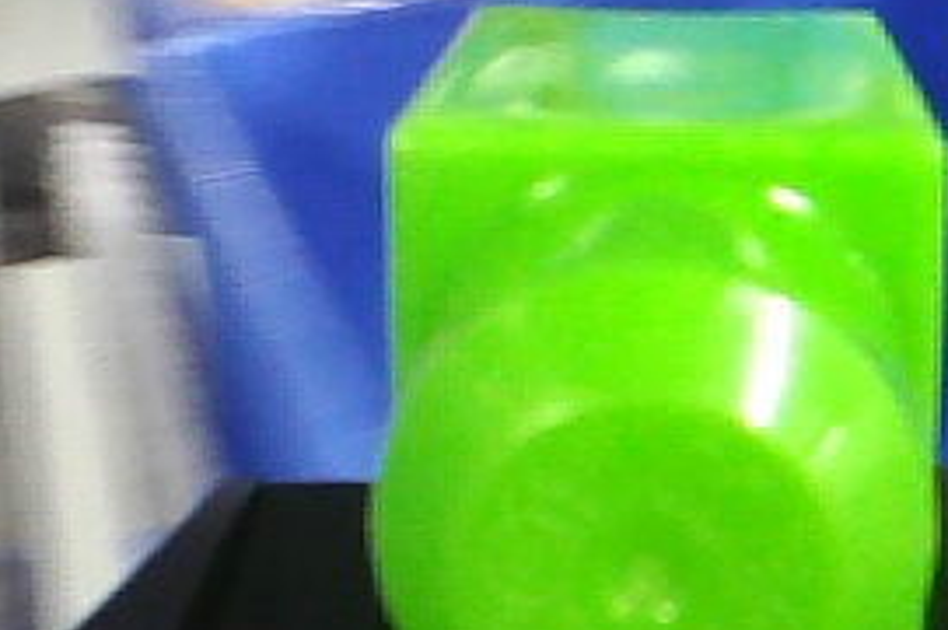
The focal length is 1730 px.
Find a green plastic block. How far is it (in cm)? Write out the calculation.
Position in the image: (673, 229)
Opposite edges: (379, 502), (931, 526)
Span in pixels = √((931 - 379)² + (526 - 502)²) = 553 px
True span ≈ 3.0 cm
Distance = focal length × true span / span in pixels = 1730 × 3.0 / 553 = 9.4 cm
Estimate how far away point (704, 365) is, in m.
0.09
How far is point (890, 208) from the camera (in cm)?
9.9
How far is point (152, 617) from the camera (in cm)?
9.3
